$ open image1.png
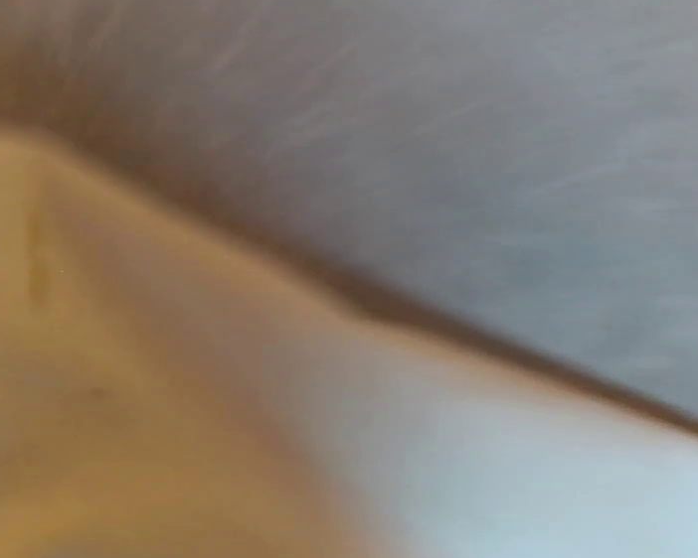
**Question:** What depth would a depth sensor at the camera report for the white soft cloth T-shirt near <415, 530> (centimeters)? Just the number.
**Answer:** 12.0

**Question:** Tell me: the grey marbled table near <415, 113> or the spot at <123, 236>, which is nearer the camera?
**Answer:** spot at <123, 236>

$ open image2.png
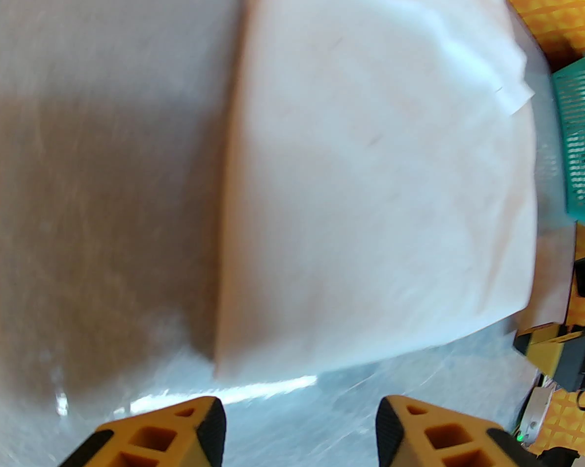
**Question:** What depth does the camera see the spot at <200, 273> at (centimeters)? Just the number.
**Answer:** 11.3

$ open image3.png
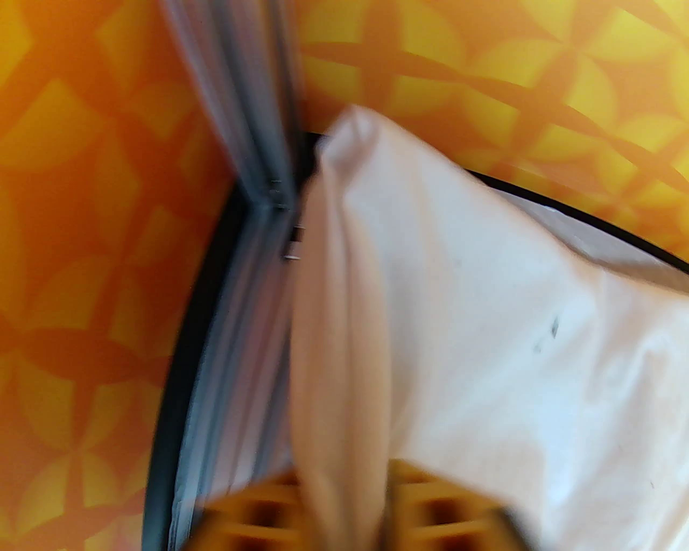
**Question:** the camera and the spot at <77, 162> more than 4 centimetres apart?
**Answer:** yep

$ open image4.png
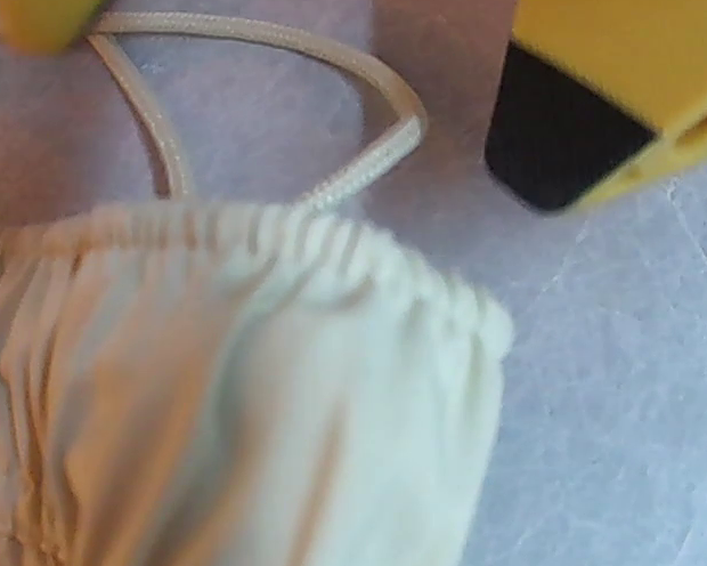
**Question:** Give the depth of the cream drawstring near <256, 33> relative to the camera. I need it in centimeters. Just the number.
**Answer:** 17.1

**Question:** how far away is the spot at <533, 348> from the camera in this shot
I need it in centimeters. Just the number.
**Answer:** 14.2

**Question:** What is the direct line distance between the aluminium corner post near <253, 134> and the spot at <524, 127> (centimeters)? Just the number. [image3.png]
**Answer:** 13.7

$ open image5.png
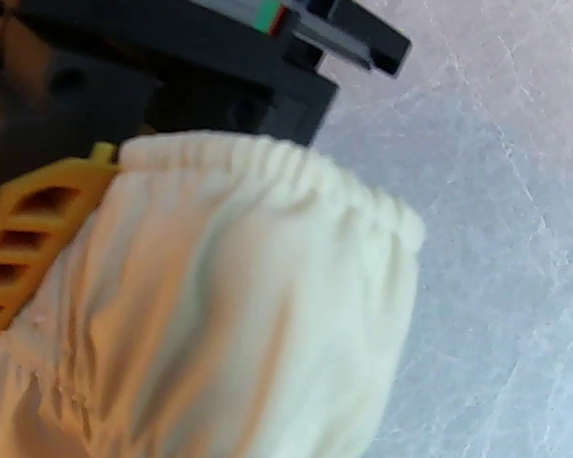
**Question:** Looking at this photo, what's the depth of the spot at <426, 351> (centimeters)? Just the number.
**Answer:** 16.4

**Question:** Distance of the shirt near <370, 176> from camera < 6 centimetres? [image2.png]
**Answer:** nope

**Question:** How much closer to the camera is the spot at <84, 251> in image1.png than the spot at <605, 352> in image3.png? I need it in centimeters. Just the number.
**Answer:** 5.4

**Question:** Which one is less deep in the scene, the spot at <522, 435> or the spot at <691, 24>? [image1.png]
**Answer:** spot at <522, 435>

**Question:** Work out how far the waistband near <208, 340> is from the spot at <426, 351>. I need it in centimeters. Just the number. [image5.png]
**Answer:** 11.7

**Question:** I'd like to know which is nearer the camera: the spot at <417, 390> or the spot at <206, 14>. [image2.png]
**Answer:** spot at <206, 14>

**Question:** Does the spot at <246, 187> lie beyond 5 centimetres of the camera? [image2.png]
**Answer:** yep

